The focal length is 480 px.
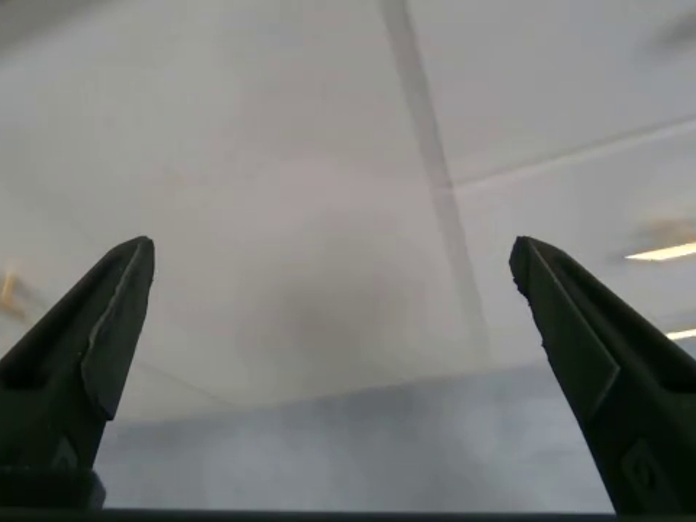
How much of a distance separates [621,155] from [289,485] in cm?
73.4

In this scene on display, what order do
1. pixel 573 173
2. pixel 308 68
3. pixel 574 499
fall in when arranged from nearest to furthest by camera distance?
pixel 308 68, pixel 573 173, pixel 574 499

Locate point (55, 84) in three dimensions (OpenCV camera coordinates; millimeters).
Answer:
(-134, -81, 204)

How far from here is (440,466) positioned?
0.756 meters

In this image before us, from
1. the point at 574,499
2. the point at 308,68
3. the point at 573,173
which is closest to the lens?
the point at 308,68

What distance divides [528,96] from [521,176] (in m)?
0.063

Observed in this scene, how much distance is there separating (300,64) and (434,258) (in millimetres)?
194

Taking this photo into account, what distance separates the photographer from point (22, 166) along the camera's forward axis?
0.239 m

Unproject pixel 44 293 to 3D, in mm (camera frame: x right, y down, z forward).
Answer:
(-231, 25, 340)

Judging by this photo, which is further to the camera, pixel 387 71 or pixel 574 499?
pixel 574 499

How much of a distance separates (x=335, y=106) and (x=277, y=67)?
0.037m

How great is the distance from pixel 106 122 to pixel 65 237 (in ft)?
0.343

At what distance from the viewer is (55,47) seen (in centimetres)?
19.0

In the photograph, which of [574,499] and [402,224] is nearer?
[402,224]

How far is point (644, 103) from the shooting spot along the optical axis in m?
0.277

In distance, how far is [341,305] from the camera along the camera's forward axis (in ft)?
1.341

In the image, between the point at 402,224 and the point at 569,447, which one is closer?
the point at 402,224

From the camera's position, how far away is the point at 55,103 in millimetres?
213

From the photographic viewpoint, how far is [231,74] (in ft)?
0.716

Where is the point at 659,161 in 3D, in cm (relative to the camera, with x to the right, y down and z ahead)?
(19.6, -6.3, 32.0)

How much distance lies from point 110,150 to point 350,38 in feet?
0.445

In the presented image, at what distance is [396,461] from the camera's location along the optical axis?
780 mm

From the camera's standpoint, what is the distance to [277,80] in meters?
0.225
